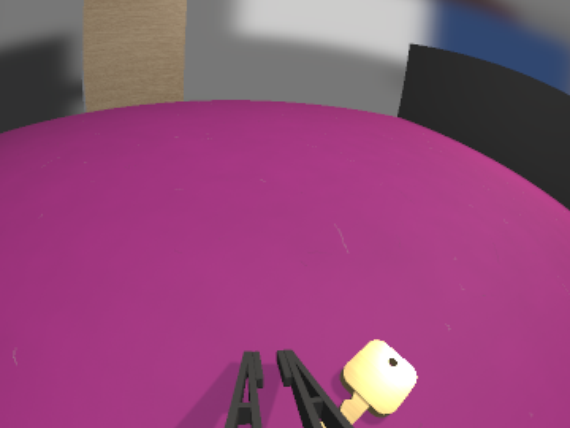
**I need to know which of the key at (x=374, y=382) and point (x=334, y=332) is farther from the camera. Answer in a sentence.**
Depth comparison of the key at (x=374, y=382) and point (x=334, y=332): the farther is point (x=334, y=332).

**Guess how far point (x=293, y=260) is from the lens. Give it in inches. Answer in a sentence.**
From where the picture was taken, point (x=293, y=260) is about 5.1 in away.

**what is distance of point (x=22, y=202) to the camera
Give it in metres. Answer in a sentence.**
Point (x=22, y=202) lies at roughly 0.130 m from the camera.

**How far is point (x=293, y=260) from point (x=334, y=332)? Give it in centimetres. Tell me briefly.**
Straight-line distance, point (x=293, y=260) to point (x=334, y=332): 4.3 cm.

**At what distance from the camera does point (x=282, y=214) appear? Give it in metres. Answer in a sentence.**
The camera sees point (x=282, y=214) at a depth of 0.166 m.

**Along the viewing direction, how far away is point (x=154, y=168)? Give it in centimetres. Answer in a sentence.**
Measured from the camera, point (x=154, y=168) is 20.3 cm away.

